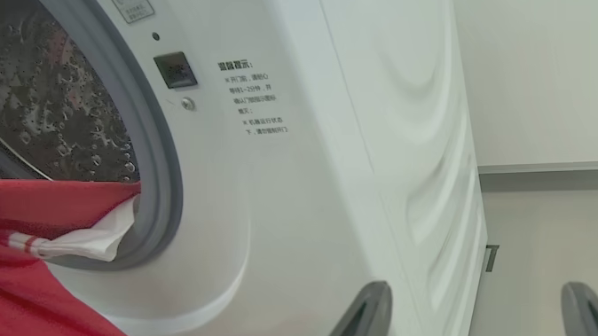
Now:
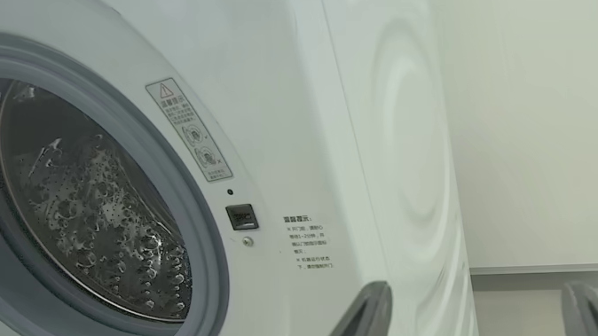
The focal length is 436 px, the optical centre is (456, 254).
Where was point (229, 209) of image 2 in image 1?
[159, 61]
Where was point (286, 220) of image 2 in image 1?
[221, 67]
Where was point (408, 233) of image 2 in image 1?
[394, 103]
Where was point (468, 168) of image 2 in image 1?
[477, 47]
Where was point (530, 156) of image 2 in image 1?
[550, 31]
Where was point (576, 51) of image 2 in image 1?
out of view
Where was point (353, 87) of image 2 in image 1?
out of view
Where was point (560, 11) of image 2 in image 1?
out of view
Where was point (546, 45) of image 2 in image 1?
out of view
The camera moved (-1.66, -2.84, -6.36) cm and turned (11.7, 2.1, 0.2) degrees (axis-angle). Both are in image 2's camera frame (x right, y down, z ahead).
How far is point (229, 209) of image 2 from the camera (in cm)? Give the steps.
Match in image 1: (159, 61)
Lens distortion: too large to triangulate
Estimated depth ≈ 33.4 cm
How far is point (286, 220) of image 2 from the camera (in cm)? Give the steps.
Match in image 1: (221, 67)
Lens distortion: small
Without the rotation = (221, 67) rotated by (-11.7, -2.1, -0.2) degrees = (215, 163)
Shift in x = 215 − 286 = -71 px
Pixels from centre = 215 − 456 = -241 px
Depth = (focal length × move right − pixels from centre × move ahead) / shift = (436 × (-1.66) − (-241) × (-6.36)) / (-71) = (-723.76 − 1532.76) / (-71) = -2256.52 / (-71) = 31.8 cm
